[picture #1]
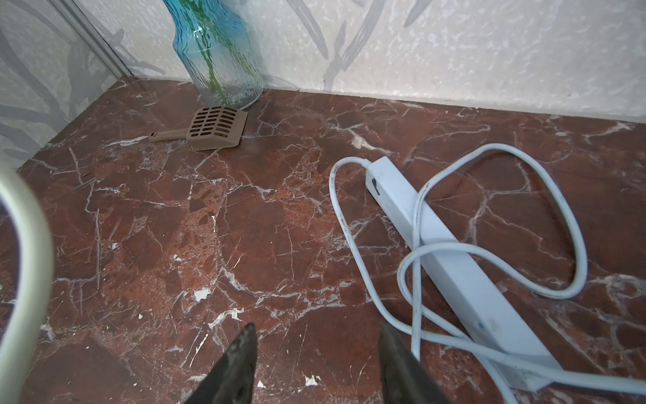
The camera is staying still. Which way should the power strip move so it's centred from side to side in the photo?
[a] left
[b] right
[a]
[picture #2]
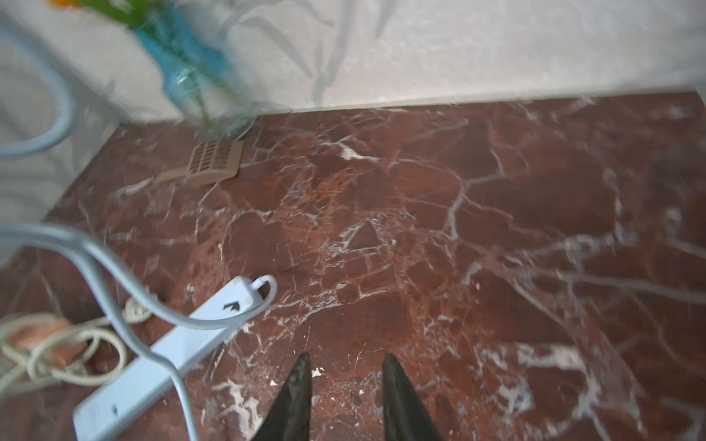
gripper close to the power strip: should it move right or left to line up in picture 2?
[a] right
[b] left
[b]
